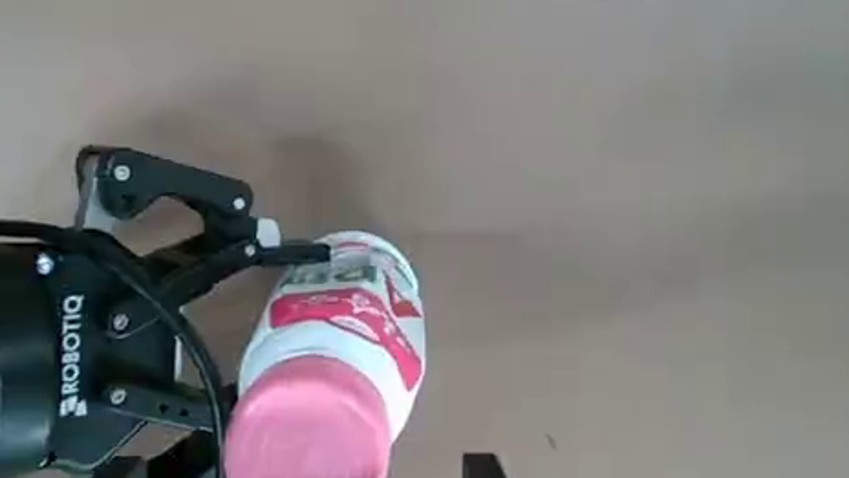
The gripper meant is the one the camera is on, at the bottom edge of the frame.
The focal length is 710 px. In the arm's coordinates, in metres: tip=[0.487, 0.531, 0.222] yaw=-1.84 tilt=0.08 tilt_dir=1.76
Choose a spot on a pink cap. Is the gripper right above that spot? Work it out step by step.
Pink cap: pixel (306, 447)
Spot straight below the gripper: (315, 448)
Error right in the picture ≈ -0.002 m
Error up in the picture ≈ 0.000 m
Picture right, in the arm's axes = (cos(yaw), sin(yaw)) = (cos(-1.84), sin(-1.84)) = (-0.266, -0.964)
Picture up, in the arm's axes = (-sin(yaw), cos(yaw)) = (0.964, -0.266)
Move = error right × picture right + error up × picture up = -0.002 × (-0.266, -0.964) + 0.000 × (0.964, -0.266) = (0.001, 0.002) m
Target = tip + move = (0.487, 0.531) + (0.001, 0.002) = (0.488, 0.533) m
Distance to move = √(0.001² + 0.002²) = 0.002 m
Lined up (within 0.02 m)? 0.002 < 0.02, so yes
